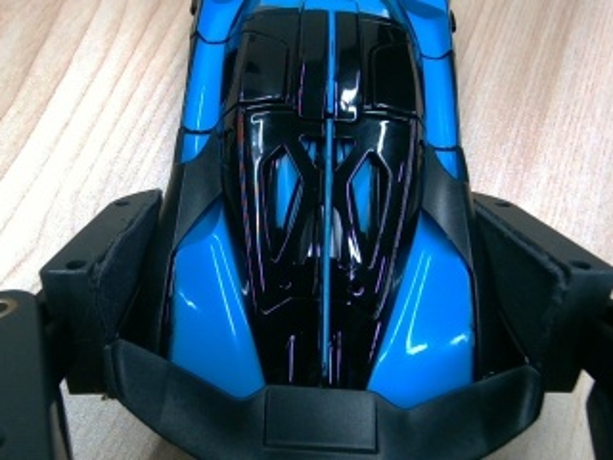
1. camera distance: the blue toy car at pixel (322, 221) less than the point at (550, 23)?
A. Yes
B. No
A
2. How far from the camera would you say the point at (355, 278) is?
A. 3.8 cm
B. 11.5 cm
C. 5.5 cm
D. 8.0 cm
D
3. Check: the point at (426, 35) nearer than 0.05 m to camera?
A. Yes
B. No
B
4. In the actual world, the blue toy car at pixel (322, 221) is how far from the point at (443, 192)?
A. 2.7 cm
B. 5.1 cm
A
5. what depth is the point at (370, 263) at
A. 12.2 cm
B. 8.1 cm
B
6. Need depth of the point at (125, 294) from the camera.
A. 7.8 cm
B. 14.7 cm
A
